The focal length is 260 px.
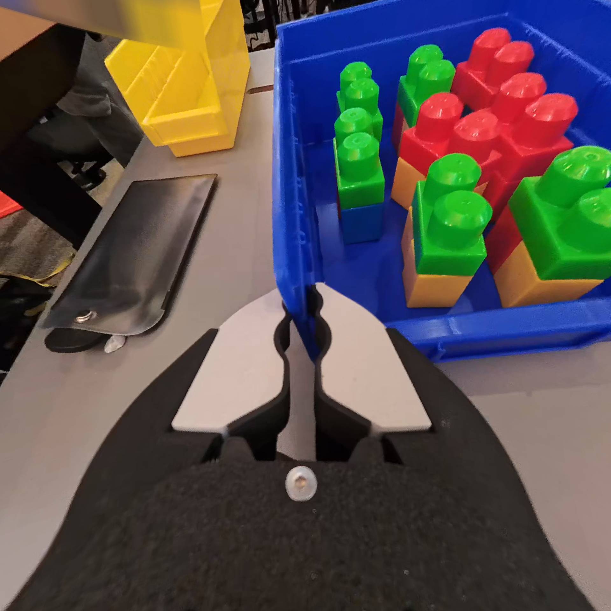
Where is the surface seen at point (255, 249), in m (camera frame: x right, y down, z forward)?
(-0.048, -0.053, 0.243)

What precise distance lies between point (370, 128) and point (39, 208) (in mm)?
435

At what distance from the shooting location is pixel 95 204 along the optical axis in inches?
16.03

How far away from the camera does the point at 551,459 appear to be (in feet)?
0.45

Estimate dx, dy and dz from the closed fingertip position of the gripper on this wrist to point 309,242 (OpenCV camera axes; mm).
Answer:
(4, -29, 13)

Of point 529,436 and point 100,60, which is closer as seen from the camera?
point 529,436

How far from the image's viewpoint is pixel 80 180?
1.60m

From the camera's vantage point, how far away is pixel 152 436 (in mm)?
61

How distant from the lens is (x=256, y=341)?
0.09 metres

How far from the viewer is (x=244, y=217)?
26.7 cm

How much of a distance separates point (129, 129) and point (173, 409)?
921 mm

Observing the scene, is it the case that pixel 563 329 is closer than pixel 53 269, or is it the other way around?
pixel 563 329

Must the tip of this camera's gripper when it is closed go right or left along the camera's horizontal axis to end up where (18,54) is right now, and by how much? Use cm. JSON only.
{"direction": "left", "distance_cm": 30.7}

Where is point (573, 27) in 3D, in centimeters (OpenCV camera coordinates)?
(18.5, -19.2, 17.7)

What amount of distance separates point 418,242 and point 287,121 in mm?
114

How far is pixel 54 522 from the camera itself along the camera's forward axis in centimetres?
15.6

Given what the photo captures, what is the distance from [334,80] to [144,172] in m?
0.26

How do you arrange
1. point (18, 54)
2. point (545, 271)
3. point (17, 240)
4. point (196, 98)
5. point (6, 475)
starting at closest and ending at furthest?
point (545, 271), point (6, 475), point (18, 54), point (196, 98), point (17, 240)

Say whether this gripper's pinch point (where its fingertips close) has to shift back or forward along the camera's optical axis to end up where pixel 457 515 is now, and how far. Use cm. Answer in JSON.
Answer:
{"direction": "back", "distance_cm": 9.8}

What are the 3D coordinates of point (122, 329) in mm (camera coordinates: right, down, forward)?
(-144, 19, 202)

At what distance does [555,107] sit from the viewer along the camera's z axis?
0.15 metres

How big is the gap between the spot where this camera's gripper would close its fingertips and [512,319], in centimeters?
10.3

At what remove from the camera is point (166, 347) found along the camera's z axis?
0.20m

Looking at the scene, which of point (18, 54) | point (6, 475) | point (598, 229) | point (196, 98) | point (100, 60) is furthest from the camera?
point (100, 60)

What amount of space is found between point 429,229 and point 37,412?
0.30 m

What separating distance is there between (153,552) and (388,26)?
14.24 inches

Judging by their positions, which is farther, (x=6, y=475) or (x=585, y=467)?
(x=6, y=475)
